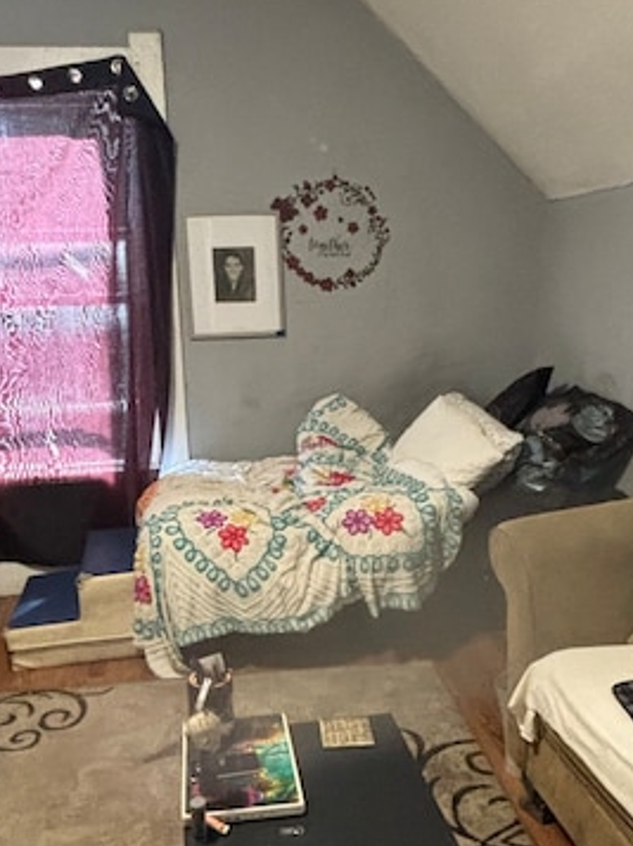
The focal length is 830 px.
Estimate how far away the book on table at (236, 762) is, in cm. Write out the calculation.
Edge pixels: (181, 771), (300, 771)
True size ≈ 23.9 cm
Apparent size = 300 - 181 = 119 px
Depth = focal length · true size / apparent size = 830 · 23.9 / 119 = 166.7 cm
